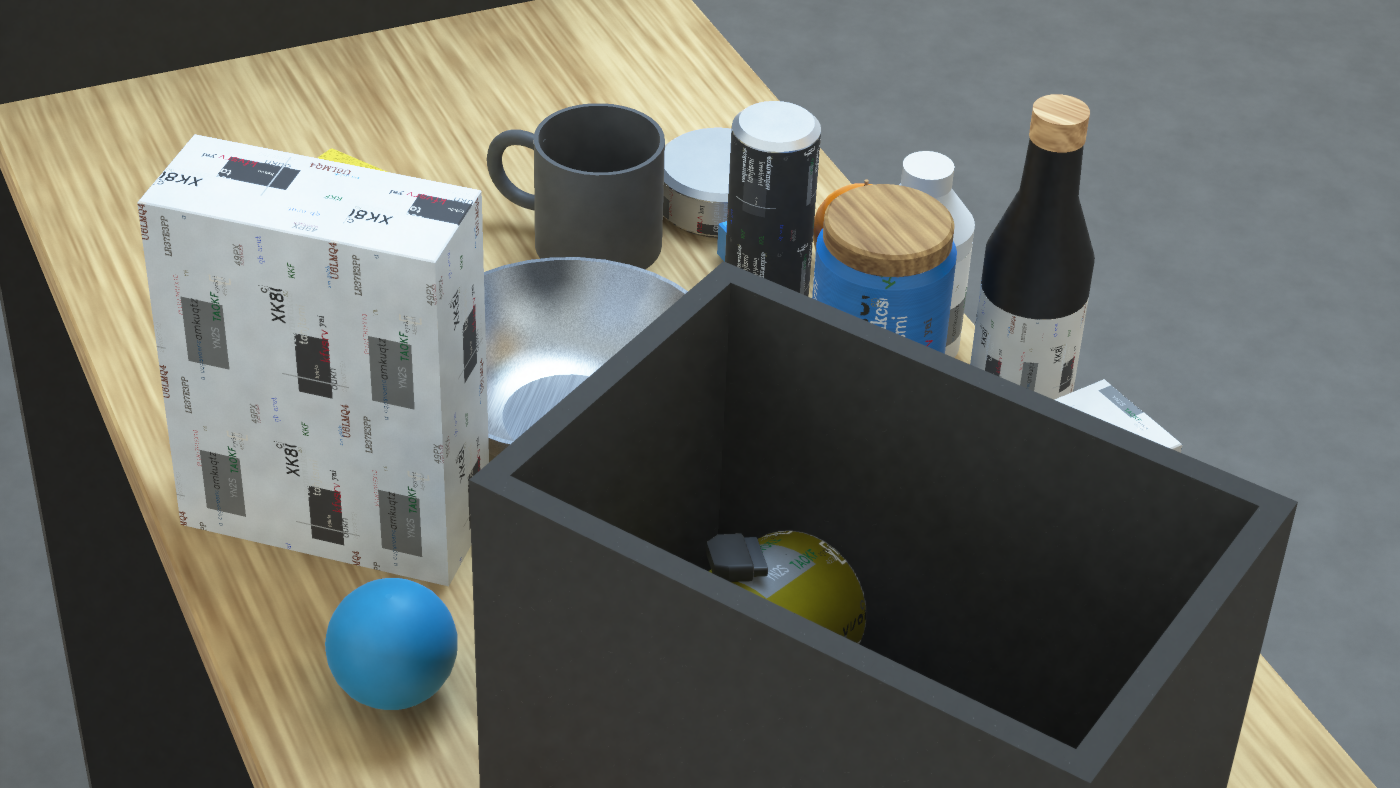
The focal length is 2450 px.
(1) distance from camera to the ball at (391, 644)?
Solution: Looks like 1.21m.
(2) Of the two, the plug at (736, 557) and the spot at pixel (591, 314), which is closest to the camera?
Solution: The plug at (736, 557).
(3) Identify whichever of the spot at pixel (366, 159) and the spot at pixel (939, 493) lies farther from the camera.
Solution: The spot at pixel (366, 159) sits farther back.
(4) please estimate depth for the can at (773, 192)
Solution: I'd say 1.45m.
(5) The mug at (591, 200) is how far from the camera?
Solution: Looks like 1.51m.
